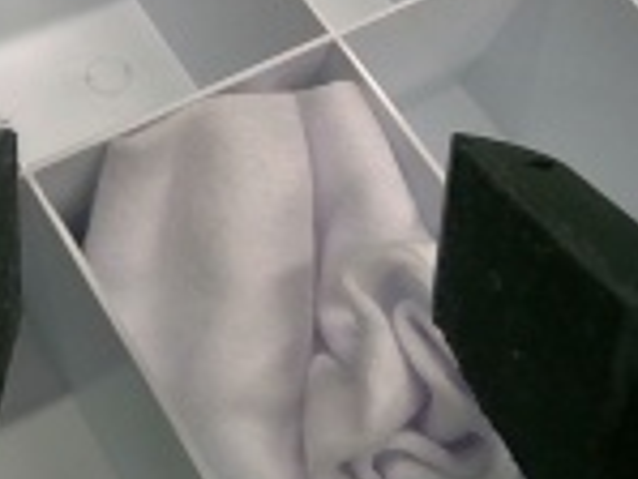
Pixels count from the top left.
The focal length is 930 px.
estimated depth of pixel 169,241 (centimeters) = 21.8
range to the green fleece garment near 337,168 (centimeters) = green fleece garment not found
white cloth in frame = yep
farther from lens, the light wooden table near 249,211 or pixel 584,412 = not found
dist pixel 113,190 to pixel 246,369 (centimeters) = 5.2
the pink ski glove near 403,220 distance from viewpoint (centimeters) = not in view
